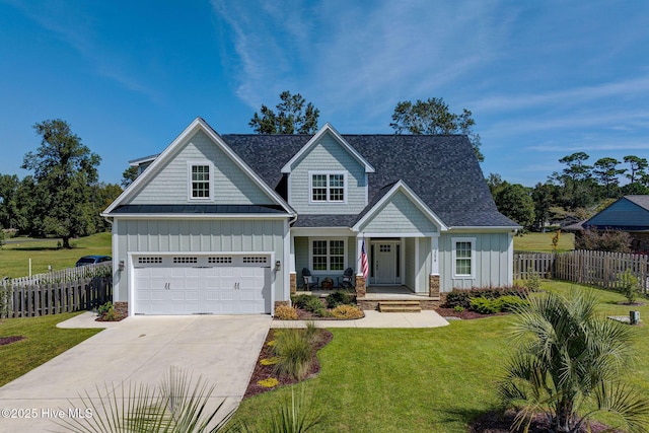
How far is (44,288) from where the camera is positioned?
1474cm

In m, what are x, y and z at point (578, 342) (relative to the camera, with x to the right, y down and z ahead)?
(3.70, 1.83, 5.16)

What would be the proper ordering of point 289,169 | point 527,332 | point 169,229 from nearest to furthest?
point 527,332, point 169,229, point 289,169

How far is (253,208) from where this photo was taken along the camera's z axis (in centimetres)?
1464

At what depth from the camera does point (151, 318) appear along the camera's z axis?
14.2 metres

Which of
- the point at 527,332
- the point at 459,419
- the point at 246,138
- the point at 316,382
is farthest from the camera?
the point at 246,138

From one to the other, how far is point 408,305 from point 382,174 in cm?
750

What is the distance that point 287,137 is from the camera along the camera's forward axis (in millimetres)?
21125

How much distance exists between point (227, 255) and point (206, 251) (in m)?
0.86

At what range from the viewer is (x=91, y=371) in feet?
29.9

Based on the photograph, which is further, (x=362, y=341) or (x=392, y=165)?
(x=392, y=165)

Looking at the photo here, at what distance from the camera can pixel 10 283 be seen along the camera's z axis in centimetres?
1426

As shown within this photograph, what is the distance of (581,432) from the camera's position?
5508 mm

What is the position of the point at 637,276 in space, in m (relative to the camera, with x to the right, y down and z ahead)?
(15.22, 2.91, 17.23)

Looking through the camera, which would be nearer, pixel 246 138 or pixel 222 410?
pixel 222 410

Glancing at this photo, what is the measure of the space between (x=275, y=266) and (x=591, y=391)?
11142mm

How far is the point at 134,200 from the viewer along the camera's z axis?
14617 mm

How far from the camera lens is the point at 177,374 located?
8945 millimetres

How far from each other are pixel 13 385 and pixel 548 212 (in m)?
87.6

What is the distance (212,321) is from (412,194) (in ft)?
32.1

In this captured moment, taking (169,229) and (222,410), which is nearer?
(222,410)

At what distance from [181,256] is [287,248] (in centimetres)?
439

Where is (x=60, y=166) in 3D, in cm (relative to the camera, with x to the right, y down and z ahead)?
(-3736, -703, 5009)
